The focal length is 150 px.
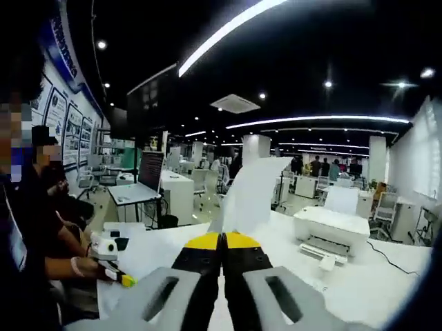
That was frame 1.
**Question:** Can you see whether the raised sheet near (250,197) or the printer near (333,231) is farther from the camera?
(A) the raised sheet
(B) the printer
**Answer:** (B)

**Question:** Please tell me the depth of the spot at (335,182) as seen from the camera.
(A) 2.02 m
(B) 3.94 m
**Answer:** (B)

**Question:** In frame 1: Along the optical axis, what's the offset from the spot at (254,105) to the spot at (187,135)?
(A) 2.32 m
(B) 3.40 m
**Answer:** (A)

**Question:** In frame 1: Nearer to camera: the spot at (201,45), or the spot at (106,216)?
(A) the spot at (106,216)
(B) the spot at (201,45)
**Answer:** (B)

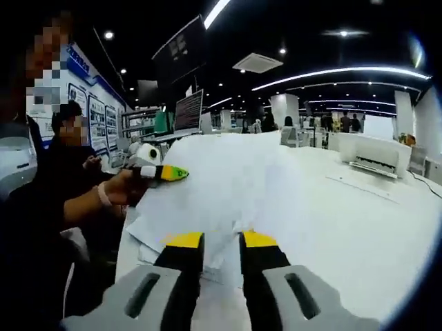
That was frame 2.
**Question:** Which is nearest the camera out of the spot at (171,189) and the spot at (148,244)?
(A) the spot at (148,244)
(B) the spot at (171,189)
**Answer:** (A)

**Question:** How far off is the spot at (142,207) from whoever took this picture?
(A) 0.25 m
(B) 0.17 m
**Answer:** (A)

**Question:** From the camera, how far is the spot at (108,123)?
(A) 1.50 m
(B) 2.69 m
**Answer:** (B)

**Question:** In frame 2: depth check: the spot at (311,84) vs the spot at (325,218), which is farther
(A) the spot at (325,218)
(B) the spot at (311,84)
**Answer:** (B)

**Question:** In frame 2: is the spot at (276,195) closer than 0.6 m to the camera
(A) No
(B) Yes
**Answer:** (B)

